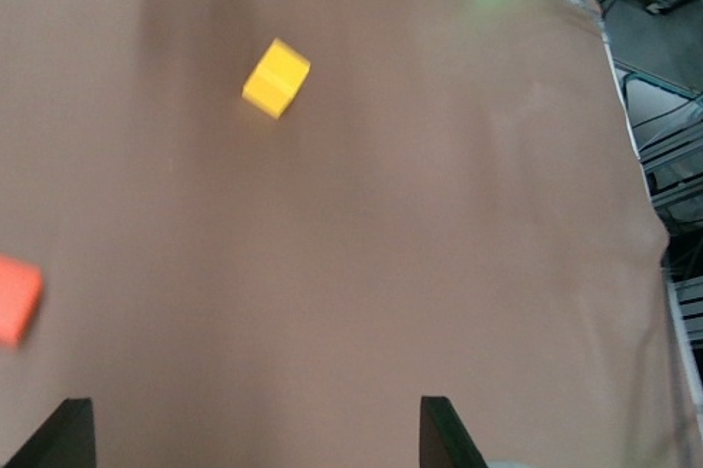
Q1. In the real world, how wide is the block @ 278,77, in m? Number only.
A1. 0.050

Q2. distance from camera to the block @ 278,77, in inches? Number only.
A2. 23.4

